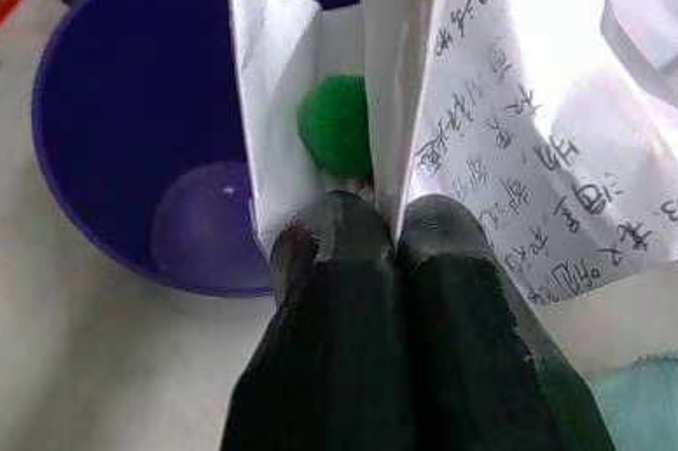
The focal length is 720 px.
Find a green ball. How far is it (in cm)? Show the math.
Position in the image: (334, 111)
Endpoints: (329, 78), (337, 177)
Apparent size = √((337 − 329)² + (177 − 78)²) = 99 px
Real size ≈ 1.7 cm
Distance from the camera = focal length × real size ÷ apparent size = 720 × 1.7 ÷ 99 = 12.4 cm
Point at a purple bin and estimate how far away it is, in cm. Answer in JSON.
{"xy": [179, 184], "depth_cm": 77.5}
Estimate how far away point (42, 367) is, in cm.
72.0
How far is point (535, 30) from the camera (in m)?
0.11
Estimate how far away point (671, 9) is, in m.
0.12
